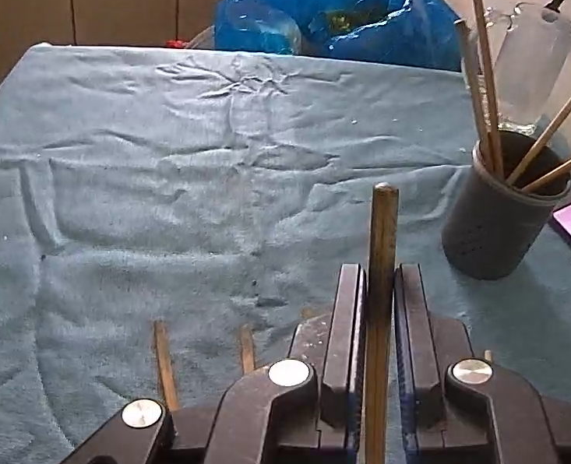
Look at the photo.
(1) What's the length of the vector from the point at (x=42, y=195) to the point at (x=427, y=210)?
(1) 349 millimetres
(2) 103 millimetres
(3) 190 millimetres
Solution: 1
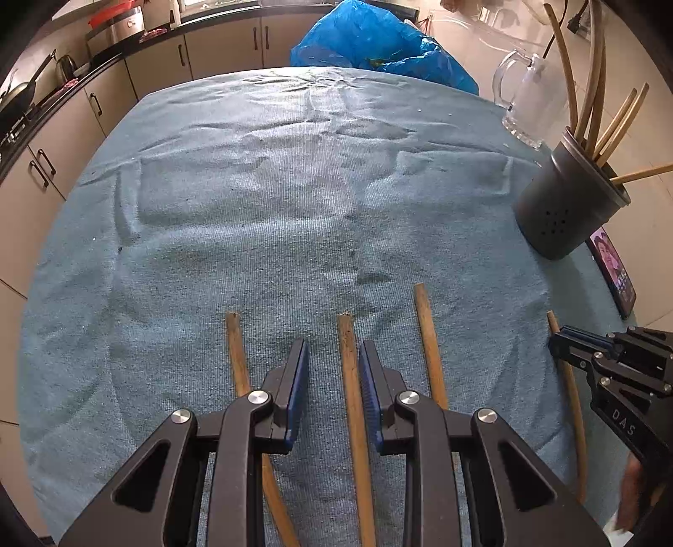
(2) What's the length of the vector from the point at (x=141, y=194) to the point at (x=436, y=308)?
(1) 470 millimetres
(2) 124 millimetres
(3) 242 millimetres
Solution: 3
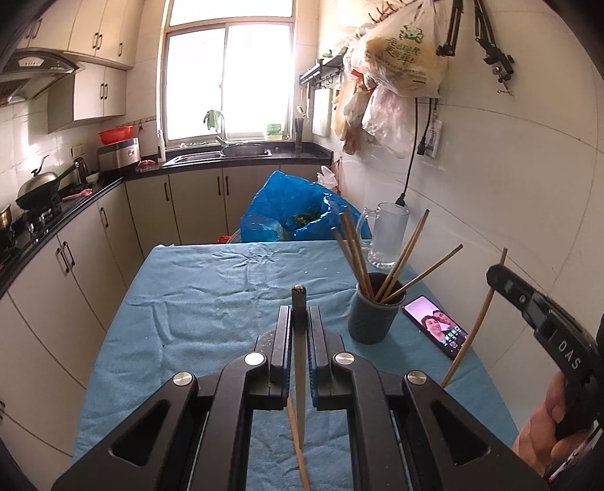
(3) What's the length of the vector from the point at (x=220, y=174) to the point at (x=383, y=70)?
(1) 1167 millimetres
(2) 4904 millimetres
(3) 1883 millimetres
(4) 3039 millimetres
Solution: 1
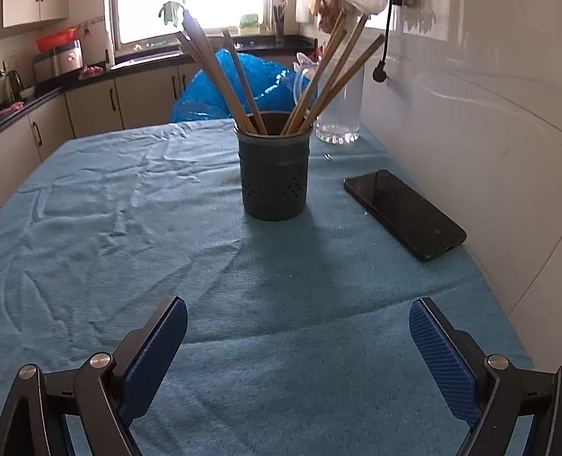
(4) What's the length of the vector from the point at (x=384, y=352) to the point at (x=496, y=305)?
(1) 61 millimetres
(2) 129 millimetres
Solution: 2
